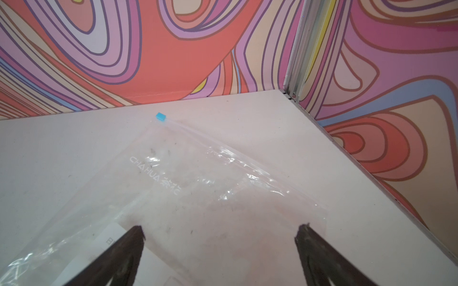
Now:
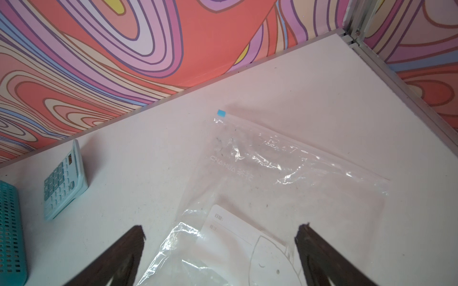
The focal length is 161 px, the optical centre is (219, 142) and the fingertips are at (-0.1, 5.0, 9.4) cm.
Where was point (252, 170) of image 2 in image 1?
[181, 183]
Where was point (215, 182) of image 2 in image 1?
[125, 193]
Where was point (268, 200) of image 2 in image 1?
[194, 225]
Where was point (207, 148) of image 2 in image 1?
[130, 147]
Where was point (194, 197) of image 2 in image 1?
[83, 212]
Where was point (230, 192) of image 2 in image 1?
[144, 211]
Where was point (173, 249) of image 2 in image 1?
out of view
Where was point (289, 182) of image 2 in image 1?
[224, 201]
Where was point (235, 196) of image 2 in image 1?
[150, 216]
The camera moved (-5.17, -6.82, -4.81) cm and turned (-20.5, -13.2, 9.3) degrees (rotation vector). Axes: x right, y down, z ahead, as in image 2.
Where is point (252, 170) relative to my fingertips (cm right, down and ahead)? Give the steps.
Match in image 1: (181, 183)
Lens distortion: small
With the camera's turn undone = (181, 183) rotated by (20.5, 13.2, -9.3) degrees = (222, 127)
Shift in y = 127 - 170 = -43 px
Pixels from centre = 127 - 142 = -15 px
Depth = (focal length * move down - pixels from centre * move ahead) / shift = (161 * (-6.82) - (-15) * (-4.81)) / (-43) = (-1098.02 - 72.15) / (-43) = -1170.17 / (-43) = 27.2 cm
Right of the camera: about 5.5 cm
Down from the camera: about 4.5 cm
Offset = (right, down, depth) - fingertips = (5.5, 4.5, 27.2) - (-0.1, 5.0, 9.4) = (5.6, -0.5, 17.8) cm
Between the fingers? no
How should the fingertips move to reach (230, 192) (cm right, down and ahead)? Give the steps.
Match in image 1: (144, 211)
Lens distortion: small
With the camera's turn undone = (144, 211) rotated by (20.5, 13.2, -9.3) degrees = (196, 154)
Shift in y = 154 - 192 = -38 px
Pixels from centre = 154 - 142 = 12 px
Depth = (focal length * move down - pixels from centre * move ahead) / shift = (161 * (-6.82) - 12 * (-4.81)) / (-38) = (-1098.02 - (-57.72)) / (-38) = -1040.3 / (-38) = 27.4 cm
Right of the camera: about 1.8 cm
Down from the camera: about 8.1 cm
Offset = (right, down, depth) - fingertips = (1.8, 8.1, 27.4) - (-0.1, 5.0, 9.4) = (1.9, 3.1, 18.0) cm
Between the fingers? no
